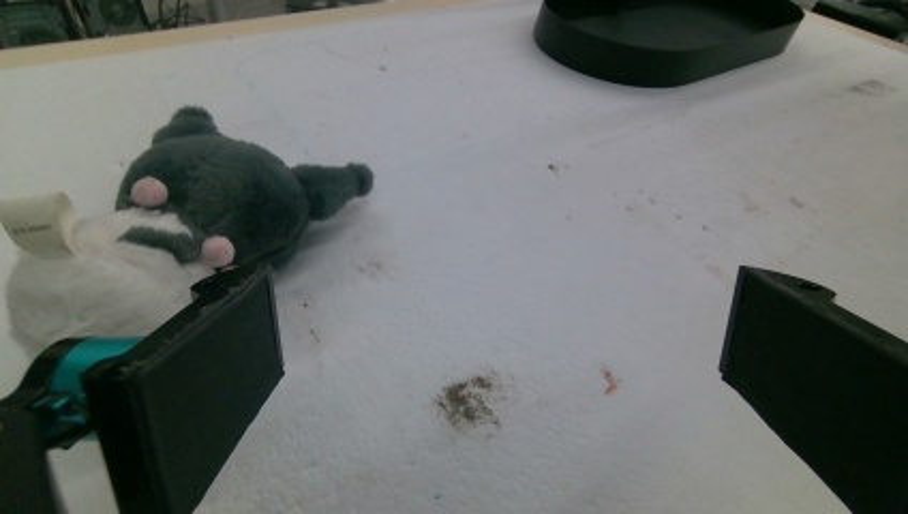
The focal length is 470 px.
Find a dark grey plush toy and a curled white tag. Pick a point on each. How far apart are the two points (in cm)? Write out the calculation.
Dark grey plush toy: at (206, 176), depth ≈ 16.0 cm
Curled white tag: at (39, 217), depth ≈ 12.0 cm
Difference across the image ≈ 2.9 cm
Depth difference = 16.0 - 12.0 = 4.0 cm
Total distance = sqrt(difference across the image^2 + depth difference^2) = sqrt(2.9^2 + 4.0^2) = 4.9 cm
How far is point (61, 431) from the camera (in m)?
0.066
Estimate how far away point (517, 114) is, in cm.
31.6
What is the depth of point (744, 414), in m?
0.175
